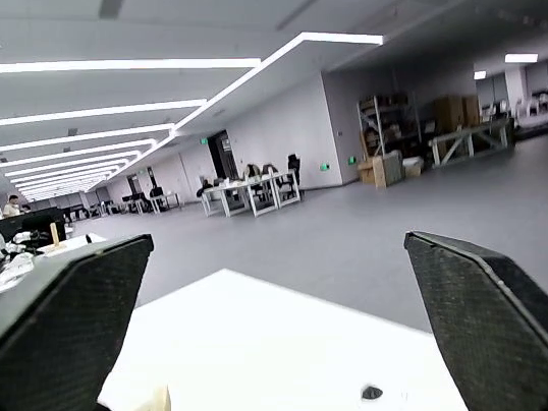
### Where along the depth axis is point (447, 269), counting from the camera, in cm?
7.6cm.

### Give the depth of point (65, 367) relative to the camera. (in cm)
5.6cm.

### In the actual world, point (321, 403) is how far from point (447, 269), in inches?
Just about 14.7in.

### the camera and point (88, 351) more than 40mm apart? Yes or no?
yes

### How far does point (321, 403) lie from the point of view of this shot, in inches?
14.6in or so.

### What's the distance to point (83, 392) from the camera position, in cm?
Roughly 6.1cm.

